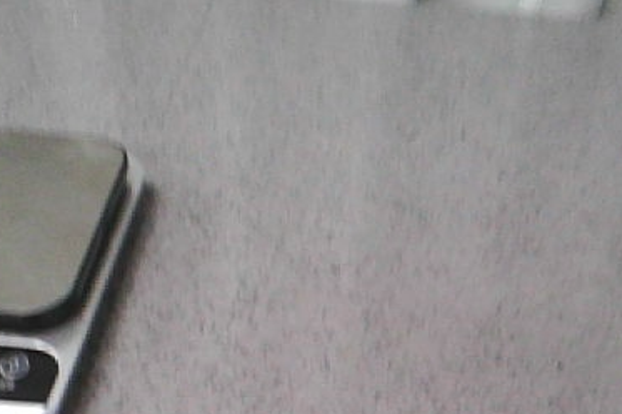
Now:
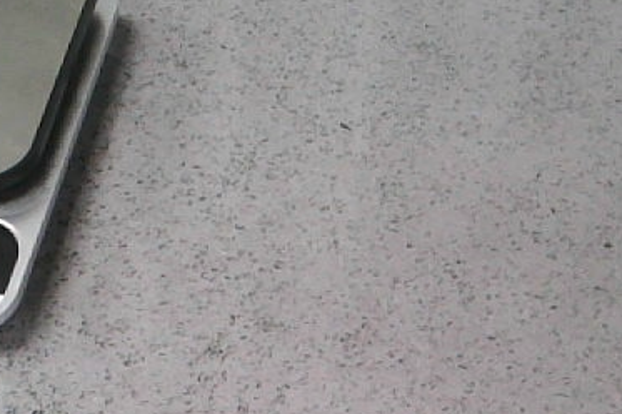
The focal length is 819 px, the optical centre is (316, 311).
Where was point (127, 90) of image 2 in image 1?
[150, 241]
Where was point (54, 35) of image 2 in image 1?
[92, 198]
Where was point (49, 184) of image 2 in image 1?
[85, 317]
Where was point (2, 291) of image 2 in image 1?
[44, 405]
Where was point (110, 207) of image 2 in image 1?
[134, 336]
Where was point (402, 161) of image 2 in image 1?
[383, 297]
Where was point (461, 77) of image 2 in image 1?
[432, 229]
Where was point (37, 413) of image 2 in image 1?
out of view
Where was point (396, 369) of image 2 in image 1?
out of view
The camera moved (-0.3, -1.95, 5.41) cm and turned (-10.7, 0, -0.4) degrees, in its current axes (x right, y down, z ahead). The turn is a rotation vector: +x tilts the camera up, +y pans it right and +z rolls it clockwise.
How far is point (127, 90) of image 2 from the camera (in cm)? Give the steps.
Same point in image 1: (150, 241)
Lens distortion: small
With the camera's turn undone = (150, 241) rotated by (10.7, 0, 0.4) degrees = (145, 81)
Disparity in x = 145 - 127 = 18 px
Pixels from centre = 145 - 316 = -171 px
Depth = (focal length · move right - pixels from centre · move ahead) / disparity = (819 · (-0.3) - (-171) · 5.41) / 18 = (-245.7 - (-925.11)) / 18 = 679.41 / 18 = 37.7 cm
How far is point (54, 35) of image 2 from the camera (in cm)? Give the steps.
Same point in image 1: (92, 198)
Lens distortion: small
With the camera's turn undone = (92, 198) rotated by (10.7, 0, 0.4) degrees = (83, 34)
Disparity in x = 83 - 54 = 29 px
Pixels from centre = 83 - 316 = -233 px
Depth = (focal length · move right - pixels from centre · move ahead) / disparity = (819 · (-0.3) - (-233) · 5.41) / 29 = (-245.7 - (-1260.53)) / 29 = 1014.83 / 29 = 35.0 cm
